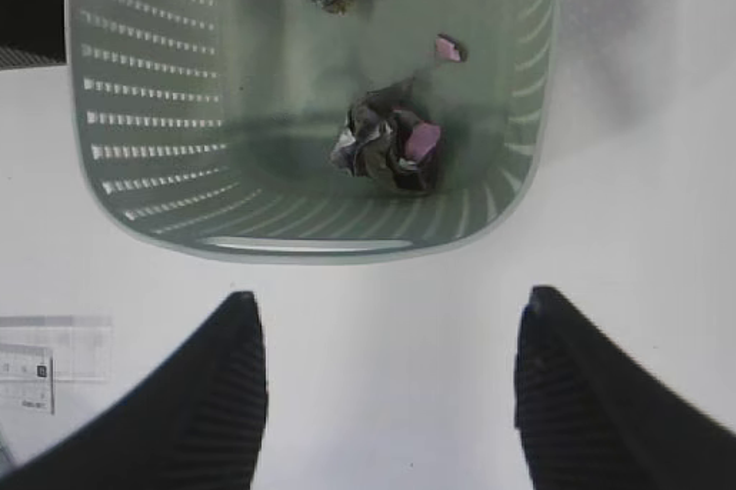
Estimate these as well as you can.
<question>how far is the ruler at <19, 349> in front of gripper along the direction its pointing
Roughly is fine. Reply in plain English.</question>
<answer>In the gripper's forward direction, the gap from the tips to the ruler at <19, 349> measures 6 inches.</answer>
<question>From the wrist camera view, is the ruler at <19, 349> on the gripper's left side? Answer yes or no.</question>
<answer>Yes</answer>
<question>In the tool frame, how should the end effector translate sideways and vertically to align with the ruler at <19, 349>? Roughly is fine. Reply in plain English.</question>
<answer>Aligning the claw with the ruler at <19, 349> in the tool frame takes 6 inches to the left and 5 inches down.</answer>
